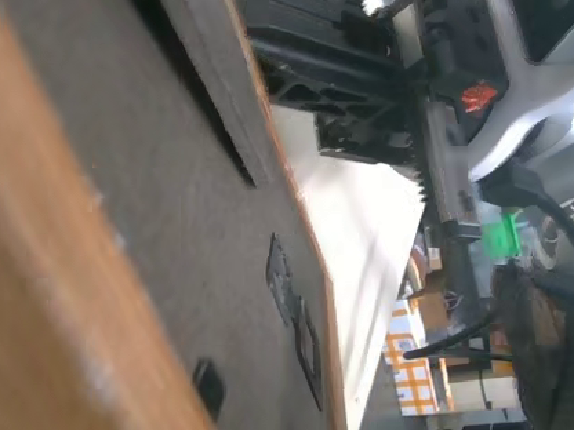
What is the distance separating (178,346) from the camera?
0.201 feet

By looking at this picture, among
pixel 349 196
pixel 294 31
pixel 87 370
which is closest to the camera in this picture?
pixel 87 370

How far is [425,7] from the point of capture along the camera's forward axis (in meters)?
0.151

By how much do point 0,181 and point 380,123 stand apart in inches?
5.22

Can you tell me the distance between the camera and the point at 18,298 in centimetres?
3.8

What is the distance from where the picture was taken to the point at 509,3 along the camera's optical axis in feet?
0.510

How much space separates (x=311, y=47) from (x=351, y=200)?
14.9cm

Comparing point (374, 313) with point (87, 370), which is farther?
point (374, 313)

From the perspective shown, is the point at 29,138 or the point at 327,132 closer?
the point at 29,138

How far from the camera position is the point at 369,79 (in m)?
0.151

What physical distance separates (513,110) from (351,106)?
0.155ft

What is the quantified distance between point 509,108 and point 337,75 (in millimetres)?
53

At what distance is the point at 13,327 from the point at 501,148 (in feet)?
0.508

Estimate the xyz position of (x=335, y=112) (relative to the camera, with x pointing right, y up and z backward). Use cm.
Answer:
(1.4, 3.0, -15.9)

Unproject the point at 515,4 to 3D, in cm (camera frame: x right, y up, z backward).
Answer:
(6.3, 5.8, -15.3)

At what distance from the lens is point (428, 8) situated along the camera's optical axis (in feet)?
0.494

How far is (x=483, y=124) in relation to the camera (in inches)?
6.54

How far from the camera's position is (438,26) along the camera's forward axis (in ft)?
0.488

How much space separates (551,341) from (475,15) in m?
0.109

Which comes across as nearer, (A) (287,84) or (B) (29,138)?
(B) (29,138)

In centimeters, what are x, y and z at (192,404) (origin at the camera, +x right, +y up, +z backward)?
(-0.9, -1.8, -5.1)

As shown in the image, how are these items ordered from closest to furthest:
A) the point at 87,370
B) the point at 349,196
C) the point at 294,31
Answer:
1. the point at 87,370
2. the point at 294,31
3. the point at 349,196

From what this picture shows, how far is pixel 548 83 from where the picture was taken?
0.152 meters
